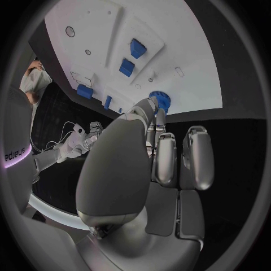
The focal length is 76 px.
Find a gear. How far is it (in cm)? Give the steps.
Location: (160, 101)
Opposite edges: (153, 91), (169, 106)
Size in pixels = sqrt((169 - 153)^2 + (106 - 91)^2) = 22 px
Actual size ≈ 4.9 cm
Depth = focal length * actual size / size in pixels = 76 * 4.9 / 22 = 16.9 cm
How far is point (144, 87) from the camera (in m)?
0.17
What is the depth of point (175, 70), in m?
0.10
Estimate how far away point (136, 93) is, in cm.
19.9
